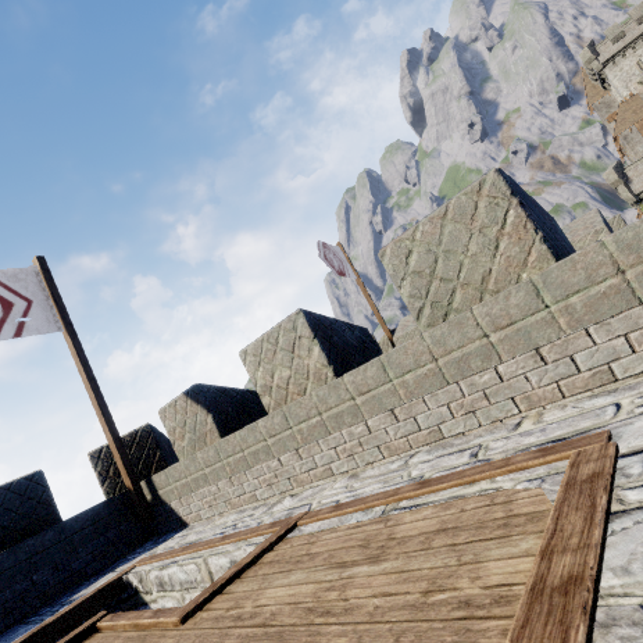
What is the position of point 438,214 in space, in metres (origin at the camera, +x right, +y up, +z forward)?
(1.08, 1.00, 4.39)

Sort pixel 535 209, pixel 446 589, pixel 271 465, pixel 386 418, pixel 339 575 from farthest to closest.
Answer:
pixel 271 465 > pixel 386 418 > pixel 535 209 > pixel 339 575 > pixel 446 589

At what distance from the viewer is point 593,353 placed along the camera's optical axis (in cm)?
365

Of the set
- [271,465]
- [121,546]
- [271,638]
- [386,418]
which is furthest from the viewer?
[121,546]

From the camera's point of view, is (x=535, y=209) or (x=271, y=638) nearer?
(x=271, y=638)

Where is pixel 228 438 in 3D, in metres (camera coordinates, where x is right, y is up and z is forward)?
(-1.35, -1.68, 6.20)

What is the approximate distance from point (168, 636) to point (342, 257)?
14.9 meters

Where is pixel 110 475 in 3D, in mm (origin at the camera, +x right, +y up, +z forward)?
(-4142, -3027, 8205)

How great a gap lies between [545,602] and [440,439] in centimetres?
301

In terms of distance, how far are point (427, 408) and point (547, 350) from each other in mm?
1209

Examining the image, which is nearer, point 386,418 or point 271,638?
point 271,638

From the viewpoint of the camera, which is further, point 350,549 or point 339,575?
point 350,549

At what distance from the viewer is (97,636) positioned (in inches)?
137

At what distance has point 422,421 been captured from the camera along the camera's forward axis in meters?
4.52

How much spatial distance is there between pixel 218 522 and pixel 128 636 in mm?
3003

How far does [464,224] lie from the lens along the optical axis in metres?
4.28

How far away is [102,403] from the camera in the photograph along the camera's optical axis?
7731 millimetres

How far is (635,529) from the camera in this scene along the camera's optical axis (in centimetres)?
172

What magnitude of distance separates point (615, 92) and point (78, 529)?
240ft

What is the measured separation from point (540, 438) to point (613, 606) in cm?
193

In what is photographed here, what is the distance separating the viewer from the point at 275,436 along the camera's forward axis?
5.68 meters

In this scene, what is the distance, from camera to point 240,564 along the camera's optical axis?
133 inches

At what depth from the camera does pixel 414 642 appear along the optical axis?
64.0 inches
